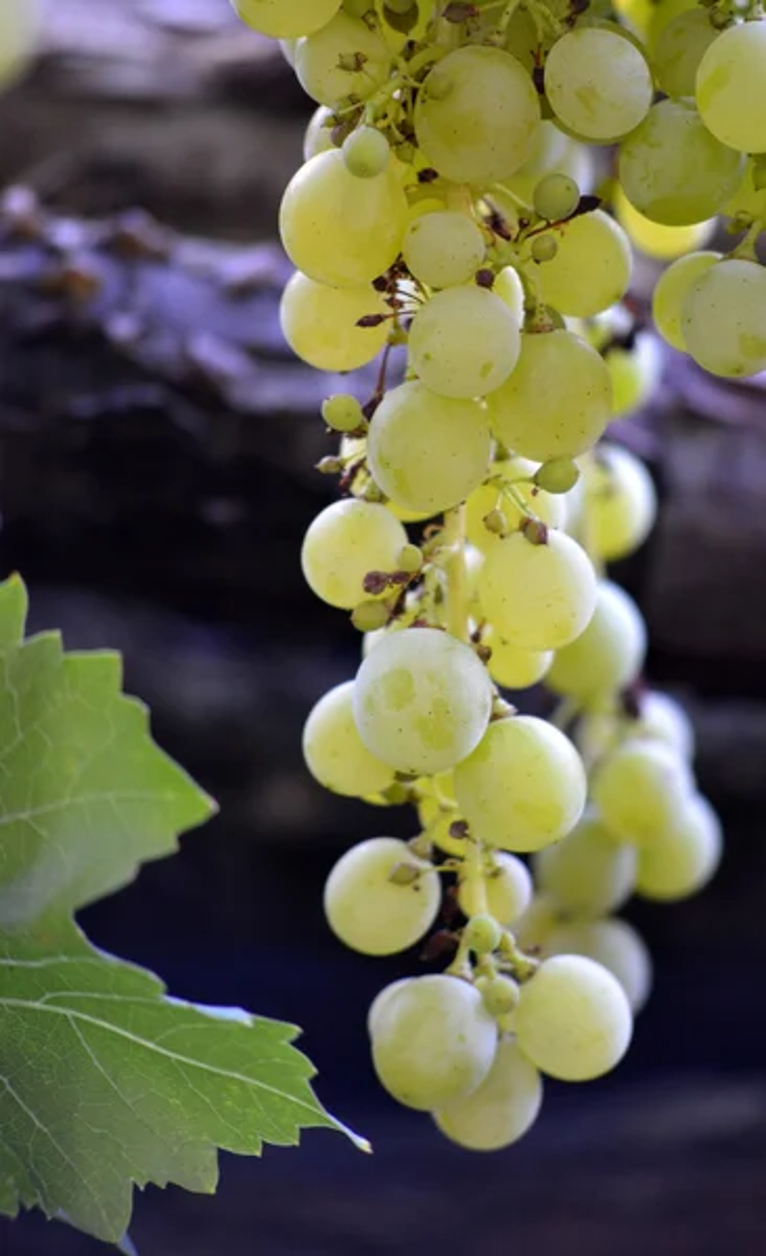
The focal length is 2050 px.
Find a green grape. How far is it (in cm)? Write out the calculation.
Position in the image: (421, 700)
Edges: (421, 629), (423, 773)
Size in pixels = √((423 − 421)² + (773 − 629)²) = 144 px
True size ≈ 1.6 cm
Depth = focal length × true size ÷ size in pixels = 2050 × 1.6 ÷ 144 = 22.8 cm
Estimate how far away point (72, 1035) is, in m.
0.243
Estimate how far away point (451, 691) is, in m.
0.225
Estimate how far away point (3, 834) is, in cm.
24.3
